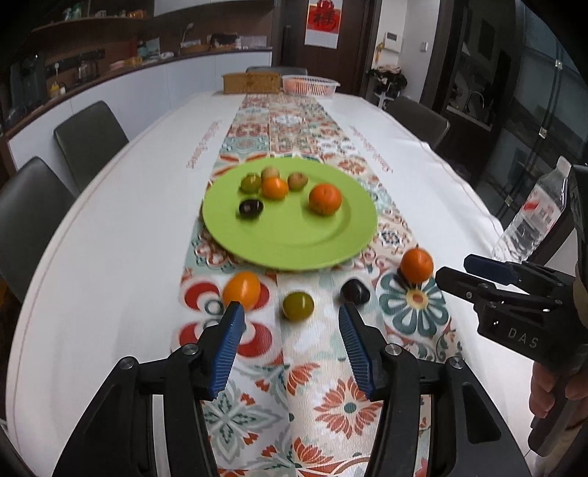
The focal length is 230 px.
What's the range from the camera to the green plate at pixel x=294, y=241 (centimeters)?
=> 24.8 centimeters
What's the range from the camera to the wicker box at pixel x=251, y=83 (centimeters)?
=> 76.9 centimeters
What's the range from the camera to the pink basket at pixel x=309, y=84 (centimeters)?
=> 78.2 centimeters
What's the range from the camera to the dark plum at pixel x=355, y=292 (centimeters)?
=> 19.5 centimeters
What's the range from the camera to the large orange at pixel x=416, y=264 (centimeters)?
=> 21.0 centimeters
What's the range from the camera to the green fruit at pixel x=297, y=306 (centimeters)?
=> 18.1 centimeters
